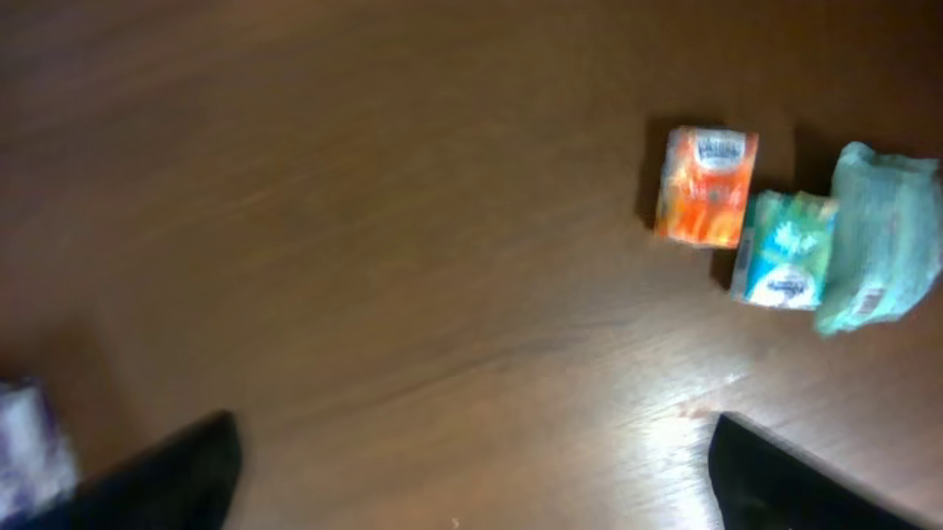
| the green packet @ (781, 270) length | 0.077 m |
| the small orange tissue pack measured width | 0.059 m |
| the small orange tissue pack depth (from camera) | 0.320 m |
